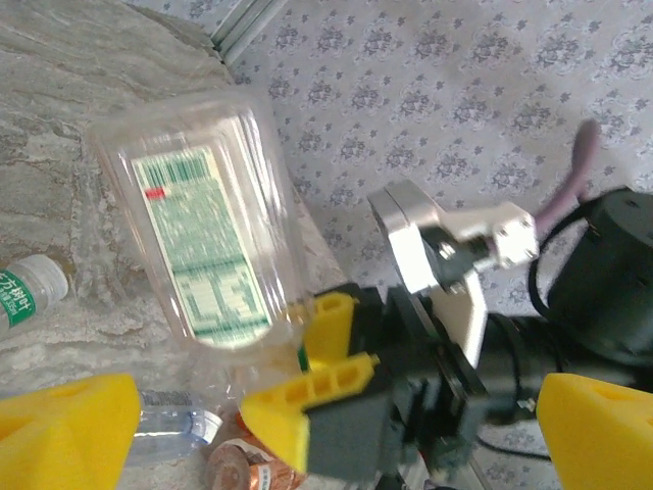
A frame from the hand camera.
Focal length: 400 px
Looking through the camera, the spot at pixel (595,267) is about 17.4 centimetres away.
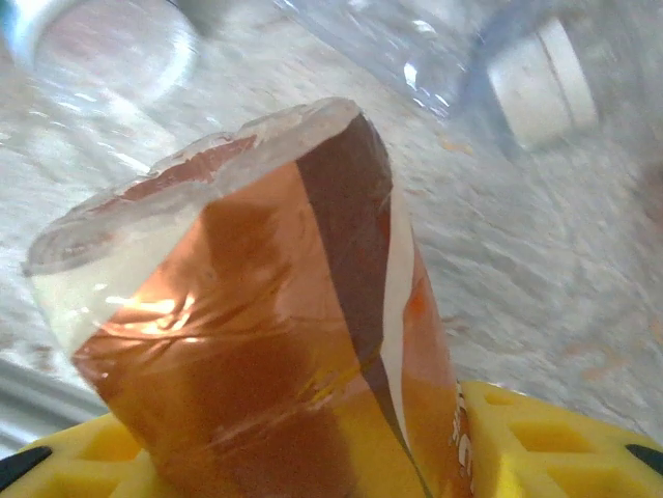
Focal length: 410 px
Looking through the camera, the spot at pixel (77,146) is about 21.4 centimetres away.
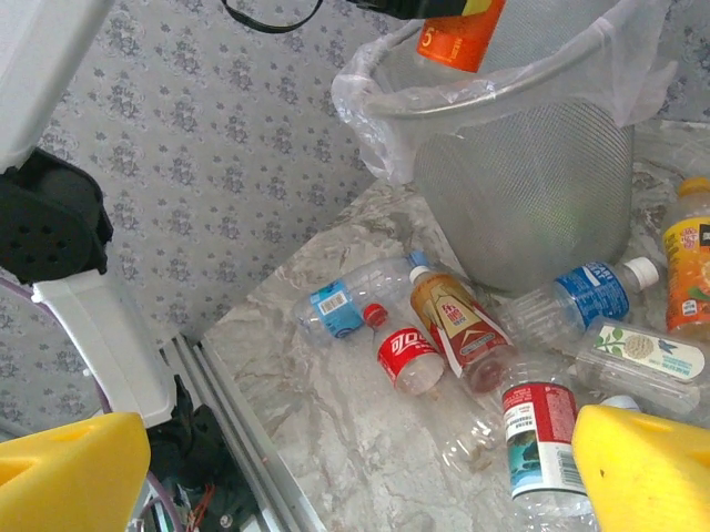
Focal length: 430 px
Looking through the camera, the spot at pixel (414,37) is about 49.6 centimetres away.
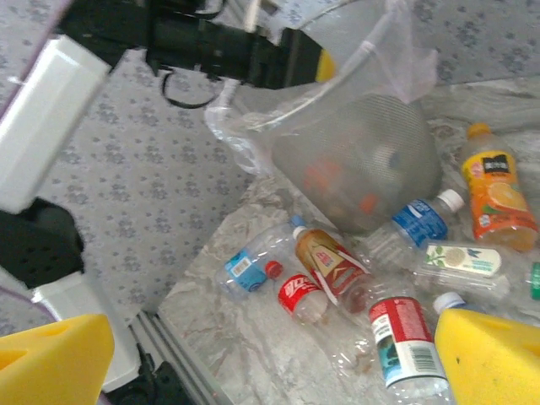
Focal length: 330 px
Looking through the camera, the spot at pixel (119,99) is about 70.8 centimetres away.
